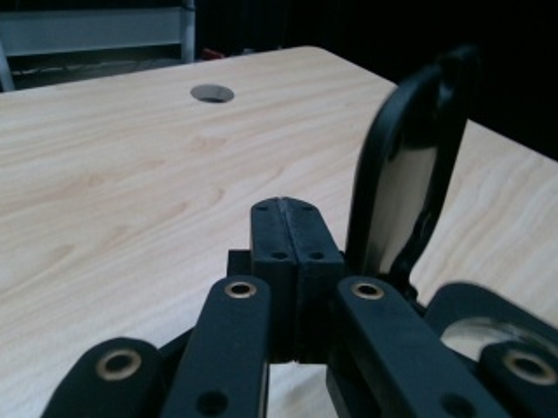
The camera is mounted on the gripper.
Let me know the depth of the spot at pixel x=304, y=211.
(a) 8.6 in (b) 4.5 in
b
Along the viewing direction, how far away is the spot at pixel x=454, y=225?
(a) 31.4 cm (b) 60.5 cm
a
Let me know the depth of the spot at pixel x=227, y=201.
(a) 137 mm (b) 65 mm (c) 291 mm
c
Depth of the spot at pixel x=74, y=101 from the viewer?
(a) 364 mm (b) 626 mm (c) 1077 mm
a
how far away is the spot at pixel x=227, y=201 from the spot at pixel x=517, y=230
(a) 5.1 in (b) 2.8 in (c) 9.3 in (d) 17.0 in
c
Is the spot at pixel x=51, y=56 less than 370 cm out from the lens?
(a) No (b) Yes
b
